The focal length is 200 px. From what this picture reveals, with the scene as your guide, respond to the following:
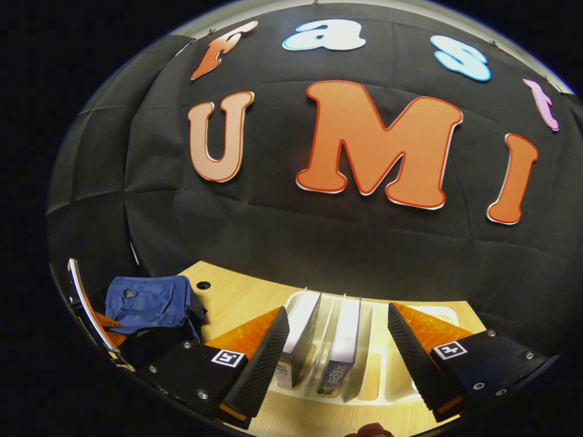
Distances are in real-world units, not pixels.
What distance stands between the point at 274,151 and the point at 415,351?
0.51 metres

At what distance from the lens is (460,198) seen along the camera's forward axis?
341 mm

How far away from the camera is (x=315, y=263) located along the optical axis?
1.869 feet

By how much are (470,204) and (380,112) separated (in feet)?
1.13

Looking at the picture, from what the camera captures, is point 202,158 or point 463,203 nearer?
point 463,203

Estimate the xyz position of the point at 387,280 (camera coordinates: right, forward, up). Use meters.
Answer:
(0.281, 0.505, -0.212)

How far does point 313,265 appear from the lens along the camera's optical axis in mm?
574

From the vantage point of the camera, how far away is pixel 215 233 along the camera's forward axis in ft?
2.21

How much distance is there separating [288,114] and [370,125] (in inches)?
8.01

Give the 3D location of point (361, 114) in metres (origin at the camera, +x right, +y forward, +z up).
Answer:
(0.144, 0.361, 0.270)

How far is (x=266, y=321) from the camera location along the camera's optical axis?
12.0 centimetres

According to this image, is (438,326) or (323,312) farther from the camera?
(323,312)

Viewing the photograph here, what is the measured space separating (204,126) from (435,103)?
649 mm

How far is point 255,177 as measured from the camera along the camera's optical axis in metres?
0.52

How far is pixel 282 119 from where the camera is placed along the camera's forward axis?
0.44 metres

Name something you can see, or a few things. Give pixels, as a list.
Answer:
- rack divider (365, 346)

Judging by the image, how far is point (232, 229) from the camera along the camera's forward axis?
2.066 feet

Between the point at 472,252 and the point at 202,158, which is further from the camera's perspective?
the point at 202,158
